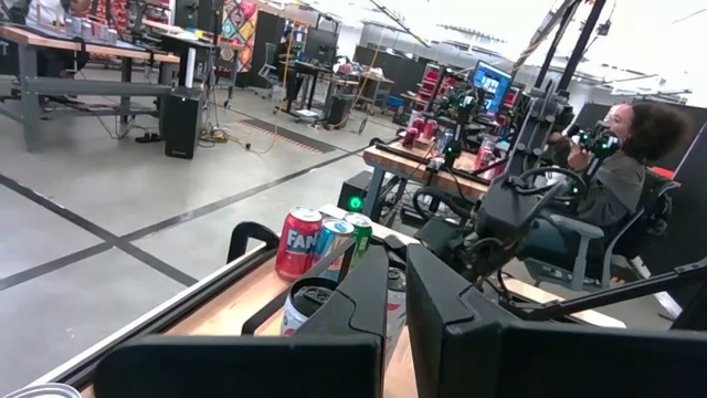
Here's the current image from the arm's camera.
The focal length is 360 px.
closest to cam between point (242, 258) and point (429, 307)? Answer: point (429, 307)
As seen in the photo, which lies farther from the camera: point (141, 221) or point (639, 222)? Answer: point (141, 221)
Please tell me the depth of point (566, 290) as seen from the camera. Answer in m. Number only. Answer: 1.97
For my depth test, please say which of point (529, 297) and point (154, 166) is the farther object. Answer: point (154, 166)
